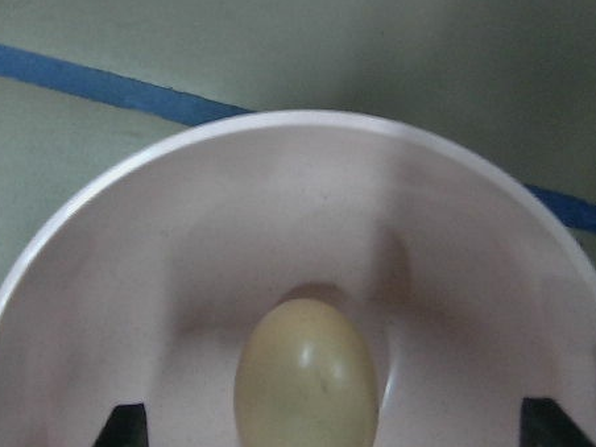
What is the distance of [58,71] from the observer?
0.191 meters

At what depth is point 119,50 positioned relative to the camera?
19.1 centimetres

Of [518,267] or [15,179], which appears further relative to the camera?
[15,179]

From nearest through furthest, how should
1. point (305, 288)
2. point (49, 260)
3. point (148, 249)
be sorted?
point (49, 260)
point (148, 249)
point (305, 288)

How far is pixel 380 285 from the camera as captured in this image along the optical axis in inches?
7.73

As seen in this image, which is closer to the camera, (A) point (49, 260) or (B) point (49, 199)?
(A) point (49, 260)

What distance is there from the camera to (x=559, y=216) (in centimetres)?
20.3

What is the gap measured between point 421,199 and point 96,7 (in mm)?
118

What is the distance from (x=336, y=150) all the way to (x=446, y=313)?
0.230 ft

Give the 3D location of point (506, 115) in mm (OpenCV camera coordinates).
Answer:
(68, -35, 198)

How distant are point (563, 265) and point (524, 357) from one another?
0.042 meters

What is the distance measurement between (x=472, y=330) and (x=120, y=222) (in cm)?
10.6

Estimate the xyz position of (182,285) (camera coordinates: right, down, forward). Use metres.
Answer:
(-0.036, 0.019, 0.192)

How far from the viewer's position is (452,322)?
18.8cm

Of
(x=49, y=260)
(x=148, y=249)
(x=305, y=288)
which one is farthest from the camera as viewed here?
(x=305, y=288)

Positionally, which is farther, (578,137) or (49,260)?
(578,137)

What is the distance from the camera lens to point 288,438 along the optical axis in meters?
0.170

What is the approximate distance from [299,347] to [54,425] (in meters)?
0.069

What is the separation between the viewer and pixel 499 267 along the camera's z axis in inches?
6.43

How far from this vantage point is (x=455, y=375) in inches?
7.51

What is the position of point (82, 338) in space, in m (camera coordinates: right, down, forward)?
(-0.060, 0.032, 0.171)

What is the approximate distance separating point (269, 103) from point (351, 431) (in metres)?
0.102

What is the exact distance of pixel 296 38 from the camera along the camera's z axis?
192mm
